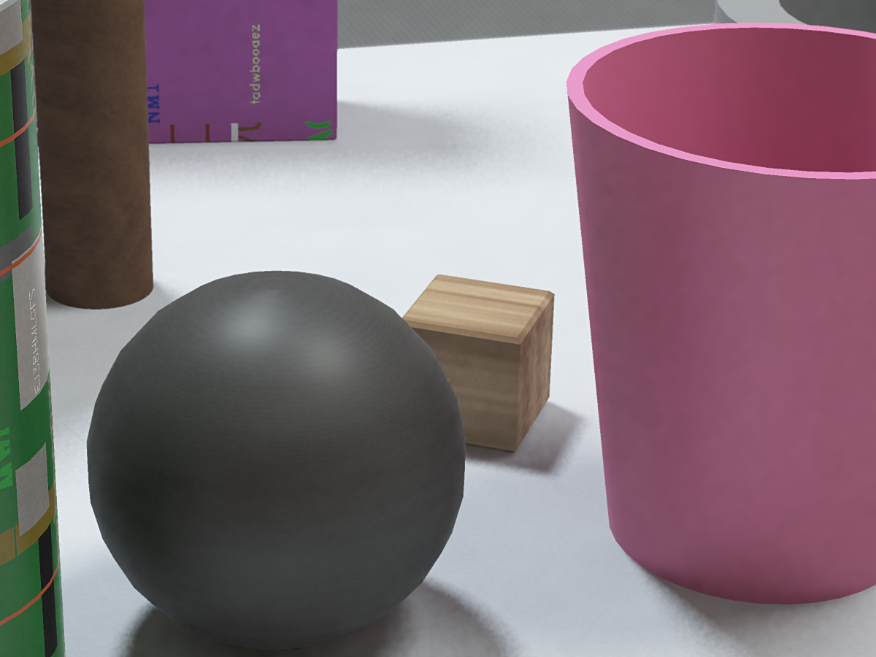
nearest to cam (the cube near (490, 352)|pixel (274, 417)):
pixel (274, 417)
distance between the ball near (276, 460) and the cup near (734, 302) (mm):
85
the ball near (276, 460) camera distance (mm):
369
